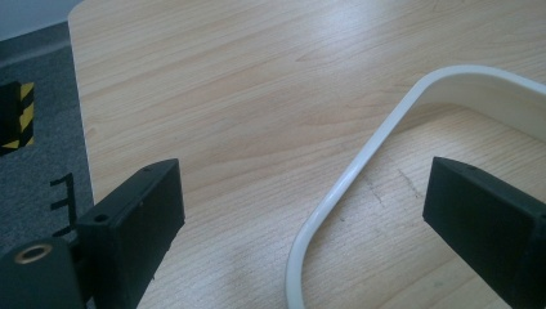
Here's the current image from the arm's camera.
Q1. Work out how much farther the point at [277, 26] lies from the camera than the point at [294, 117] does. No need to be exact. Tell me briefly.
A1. About 0.05 m further away.

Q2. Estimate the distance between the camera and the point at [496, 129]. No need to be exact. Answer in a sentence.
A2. It's about 0.17 m away.

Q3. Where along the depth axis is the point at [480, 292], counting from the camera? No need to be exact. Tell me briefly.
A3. 0.13 m from the camera.

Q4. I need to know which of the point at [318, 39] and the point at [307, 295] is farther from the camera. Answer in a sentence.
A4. The more distant is the point at [318, 39].

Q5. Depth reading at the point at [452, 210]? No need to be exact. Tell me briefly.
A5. Depth: 0.08 m.

